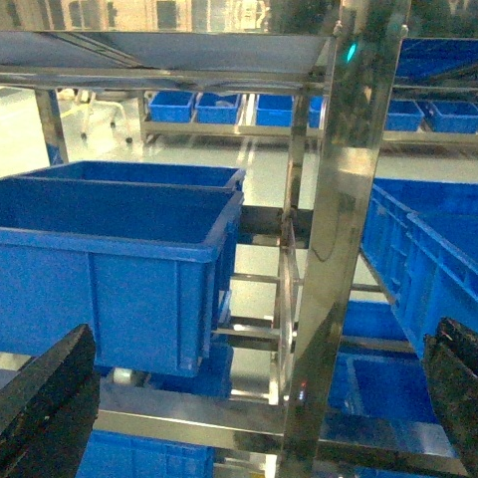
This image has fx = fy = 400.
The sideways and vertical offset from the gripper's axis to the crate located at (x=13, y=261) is 25 cm to the left and 17 cm down.
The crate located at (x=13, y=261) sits 44 cm from the gripper's fingertips.
